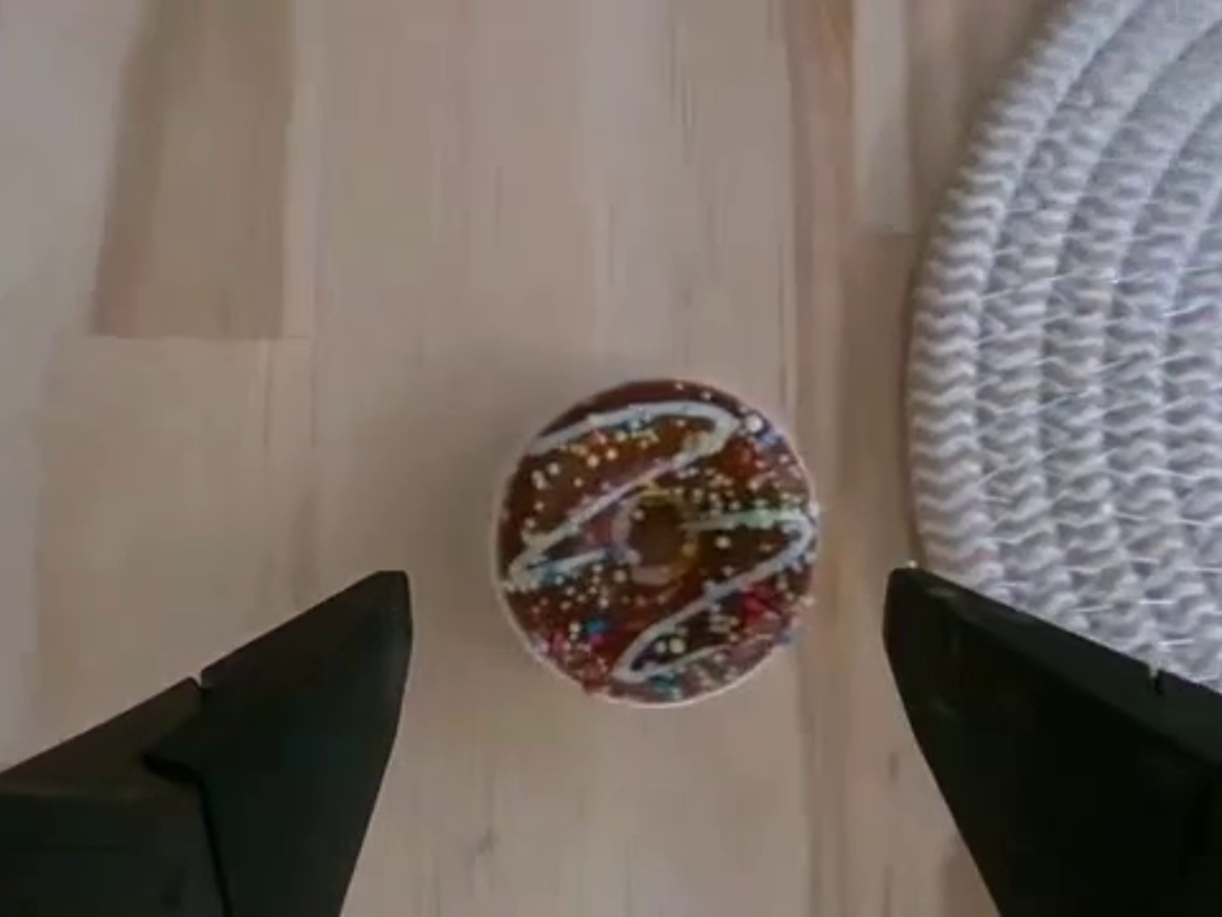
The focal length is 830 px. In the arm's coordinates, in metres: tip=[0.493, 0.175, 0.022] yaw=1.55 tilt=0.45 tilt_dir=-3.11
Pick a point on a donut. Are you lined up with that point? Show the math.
Donut: at (655, 533)
Spot straight below the gripper: (661, 599)
Error right in the image ~ 0.000 m
Error up in the image ~ 0.009 m
Image right, in the arm's axes = (cos(yaw), sin(yaw)) = (cos(1.55), sin(1.55)) = (0.021, 1.000)
Image up, in the arm's axes = (-sin(yaw), cos(yaw)) = (-1.000, 0.021)
Move = error right * image right + error up * image up = 0.000 * (0.021, 1.000) + 0.009 * (-1.000, 0.021) = (-0.009, 0.000) m
Target = tip + move = (0.493, 0.175) + (-0.009, 0.000) = (0.484, 0.175) m
Distance to move = sqrt((-0.009)**2 + 0.000**2) = 0.009 m
Lined up (within 0.02 m)? 0.009 < 0.02, so yes
